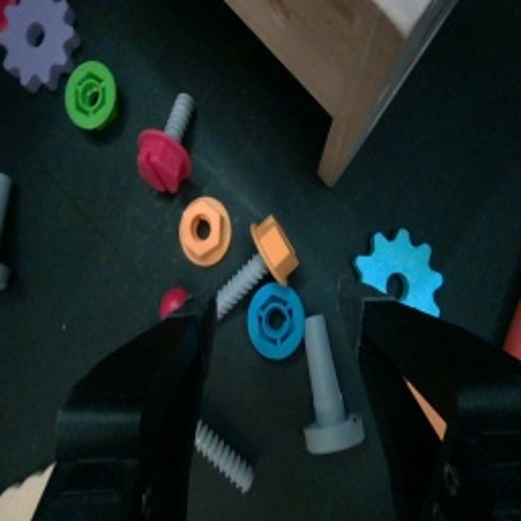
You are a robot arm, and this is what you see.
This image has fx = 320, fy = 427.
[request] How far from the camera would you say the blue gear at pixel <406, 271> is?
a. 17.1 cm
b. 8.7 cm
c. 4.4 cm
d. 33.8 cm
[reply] a. 17.1 cm
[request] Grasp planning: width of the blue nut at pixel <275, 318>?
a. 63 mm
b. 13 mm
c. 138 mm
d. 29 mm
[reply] d. 29 mm
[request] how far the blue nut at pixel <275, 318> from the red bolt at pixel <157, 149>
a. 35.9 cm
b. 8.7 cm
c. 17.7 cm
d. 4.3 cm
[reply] b. 8.7 cm
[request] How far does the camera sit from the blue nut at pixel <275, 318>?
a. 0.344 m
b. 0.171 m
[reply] b. 0.171 m
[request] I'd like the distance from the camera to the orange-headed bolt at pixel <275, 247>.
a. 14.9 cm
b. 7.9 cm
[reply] a. 14.9 cm
